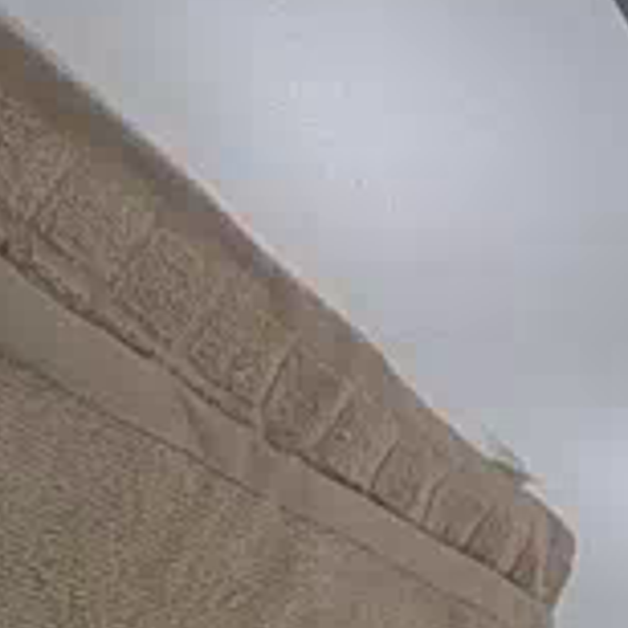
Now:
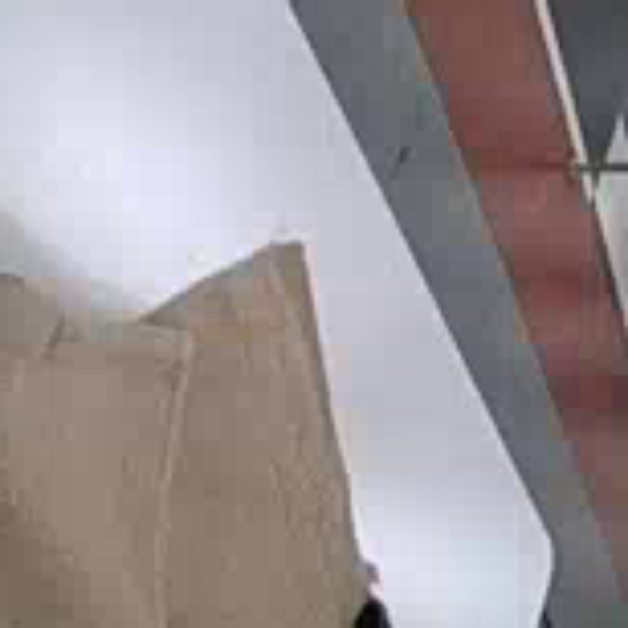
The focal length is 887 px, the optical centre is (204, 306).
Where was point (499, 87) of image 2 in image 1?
out of view
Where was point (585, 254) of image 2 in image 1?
out of view
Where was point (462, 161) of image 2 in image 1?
out of view
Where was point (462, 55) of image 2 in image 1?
out of view
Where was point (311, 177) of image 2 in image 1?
out of view
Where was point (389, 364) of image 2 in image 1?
out of view
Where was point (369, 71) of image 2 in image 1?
out of view
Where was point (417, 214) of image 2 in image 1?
out of view
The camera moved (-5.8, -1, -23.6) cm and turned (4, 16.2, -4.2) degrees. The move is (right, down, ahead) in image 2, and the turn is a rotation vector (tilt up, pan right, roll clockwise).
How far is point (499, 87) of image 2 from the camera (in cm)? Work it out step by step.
Match in image 1: out of view, so can't triangulate
Depth by eye: about 292.6 cm
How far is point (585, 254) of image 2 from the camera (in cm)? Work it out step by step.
Match in image 1: out of view, so can't triangulate
Depth by eye: about 376.5 cm
